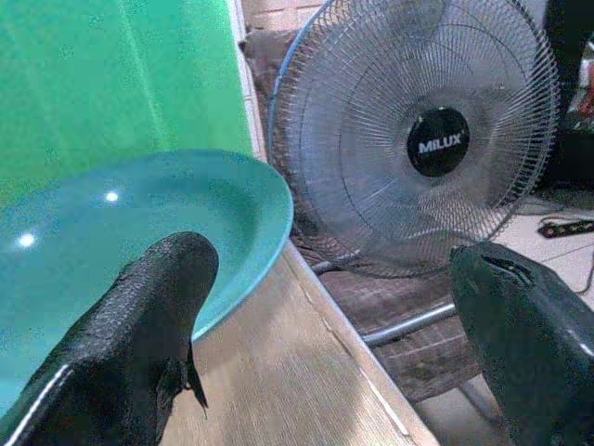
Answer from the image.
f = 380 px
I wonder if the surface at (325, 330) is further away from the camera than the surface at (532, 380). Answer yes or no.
yes

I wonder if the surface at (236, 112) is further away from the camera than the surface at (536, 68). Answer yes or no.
no

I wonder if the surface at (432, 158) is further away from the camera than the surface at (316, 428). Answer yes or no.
yes

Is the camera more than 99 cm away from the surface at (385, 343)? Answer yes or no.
no

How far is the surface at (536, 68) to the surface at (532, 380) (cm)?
55.0 cm

